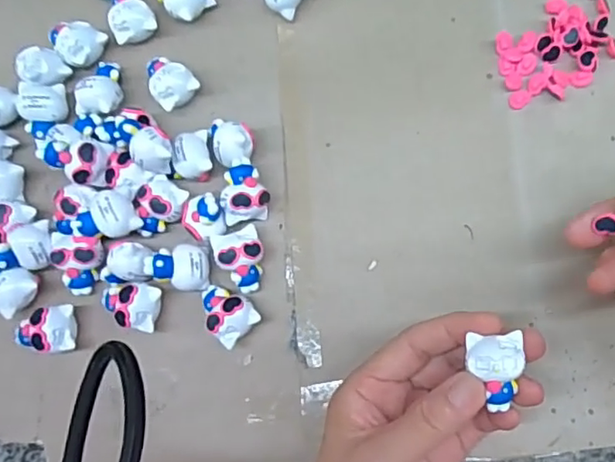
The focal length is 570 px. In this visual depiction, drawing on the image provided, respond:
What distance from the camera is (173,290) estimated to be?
1.067ft

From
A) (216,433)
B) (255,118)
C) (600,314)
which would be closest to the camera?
(600,314)

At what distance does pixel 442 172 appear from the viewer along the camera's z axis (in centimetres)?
31.9

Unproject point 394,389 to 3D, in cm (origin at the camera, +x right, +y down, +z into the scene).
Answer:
(4.2, 7.6, 26.5)

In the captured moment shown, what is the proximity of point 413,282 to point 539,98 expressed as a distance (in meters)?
0.127

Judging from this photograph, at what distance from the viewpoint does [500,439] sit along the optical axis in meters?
0.281

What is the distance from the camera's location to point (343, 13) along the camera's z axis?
34.9cm

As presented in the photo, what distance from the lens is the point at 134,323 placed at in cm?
31.7

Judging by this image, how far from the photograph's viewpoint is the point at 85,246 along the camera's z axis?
33.1 centimetres

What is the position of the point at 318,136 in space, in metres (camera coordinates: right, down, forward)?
(0.008, -0.054, 0.336)

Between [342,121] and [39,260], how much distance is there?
7.23 inches

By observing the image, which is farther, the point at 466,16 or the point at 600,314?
the point at 466,16

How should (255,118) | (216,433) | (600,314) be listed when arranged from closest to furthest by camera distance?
(600,314)
(216,433)
(255,118)

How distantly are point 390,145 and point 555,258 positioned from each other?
0.113 metres

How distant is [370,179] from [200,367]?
0.142 m

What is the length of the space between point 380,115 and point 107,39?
17.0 centimetres

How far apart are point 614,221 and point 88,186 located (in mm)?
275

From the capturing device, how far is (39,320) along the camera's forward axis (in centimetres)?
32.4

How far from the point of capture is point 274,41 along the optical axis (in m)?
0.355

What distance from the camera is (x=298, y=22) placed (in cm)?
35.3

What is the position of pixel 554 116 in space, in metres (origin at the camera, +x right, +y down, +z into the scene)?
(0.141, -0.065, 0.310)

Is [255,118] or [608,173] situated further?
[255,118]

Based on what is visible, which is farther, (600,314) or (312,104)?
(312,104)
